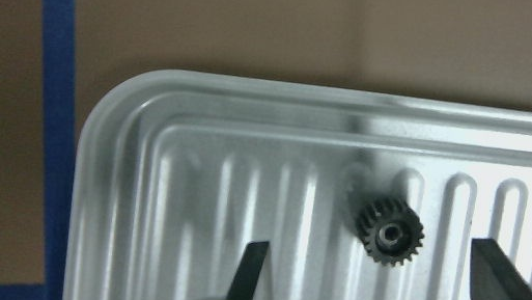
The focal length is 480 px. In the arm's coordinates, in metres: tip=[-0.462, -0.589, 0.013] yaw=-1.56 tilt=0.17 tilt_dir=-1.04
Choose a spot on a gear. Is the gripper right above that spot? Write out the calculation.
Gear: at (390, 229)
Going straight down, the gripper lands at: (368, 261)
Gap right in the image: about 0.009 m
Gap up in the image: about 0.009 m
Image right, in the arm's axes = (cos(yaw), sin(yaw)) = (cos(-1.56), sin(-1.56)) = (0.011, -1.000)
Image up, in the arm's axes = (-sin(yaw), cos(yaw)) = (1.000, 0.011)
Move = gap right * image right + gap up * image up = 0.009 * (0.011, -1.000) + 0.009 * (1.000, 0.011) = (0.009, -0.009) m
New position = tip + move = (-0.462, -0.589) + (0.009, -0.009) = (-0.453, -0.598) m
Distance to move = sqrt(0.009^2 + (-0.009)^2) = 0.013 m
Lined up (within 0.02 m)? 0.013 < 0.02, so yes
